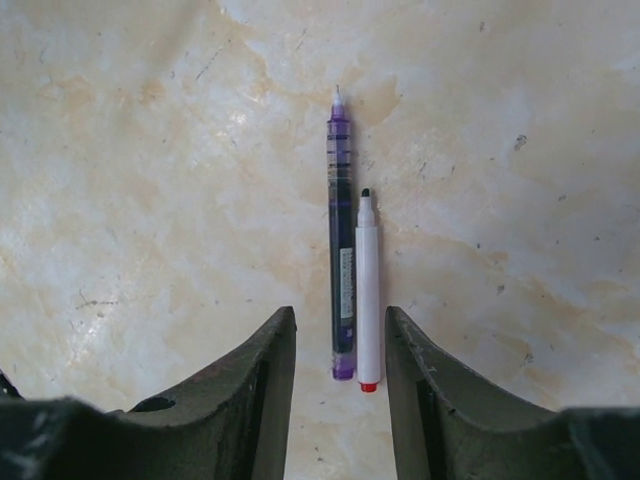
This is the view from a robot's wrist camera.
Query: What lateral offset separates the white marker at (369, 370) from the gripper's fingertips?
Result: right: 1.1 cm
Query: At what distance from the camera does the white marker at (369, 370) appear?
A) 19.4 cm
B) 36.2 cm
C) 10.4 cm
D) 67.5 cm
Result: A
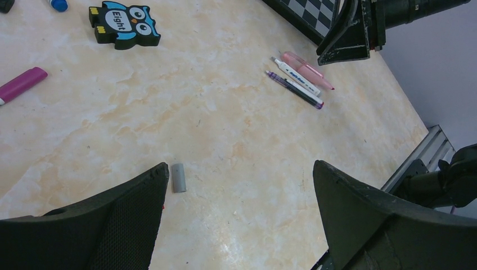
Query: What lateral offset separates the white marker at (283, 67) from the gripper's fingertips?
A) left: 7.0 cm
B) right: 7.0 cm
Result: B
Query: At what distance from the camera does the white marker at (283, 67) appear?
A) 134.8 cm
B) 74.7 cm
C) 41.5 cm
Result: C
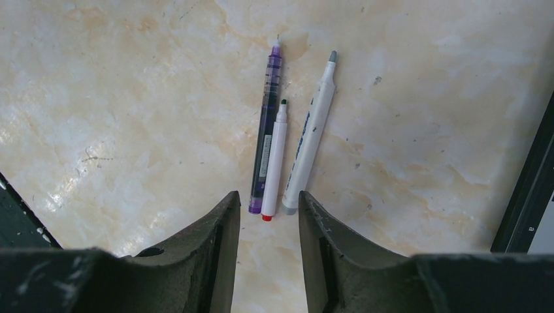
Query: What lateral offset separates the white marker at (314, 124) from the gripper's fingertips?
A) left: 2.7 cm
B) right: 2.7 cm
Result: B
Query: At what distance from the camera does the white marker at (314, 124) appear?
A) 28.2 cm
B) 17.7 cm
Result: B
